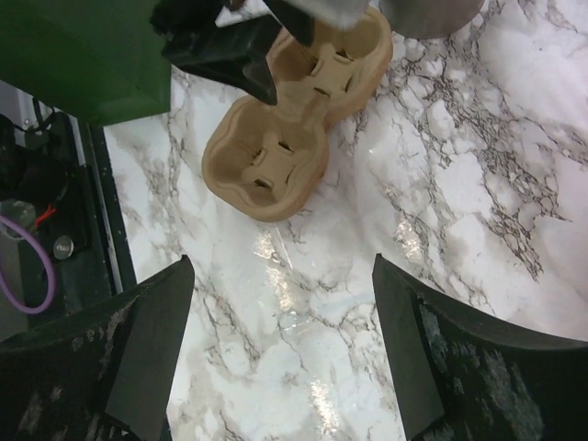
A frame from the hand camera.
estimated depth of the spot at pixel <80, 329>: 8.1cm
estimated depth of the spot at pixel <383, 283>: 13.2cm
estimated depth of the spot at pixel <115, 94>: 39.3cm
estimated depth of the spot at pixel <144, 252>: 41.5cm
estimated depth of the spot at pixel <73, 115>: 42.8cm
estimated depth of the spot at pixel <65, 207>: 44.9cm
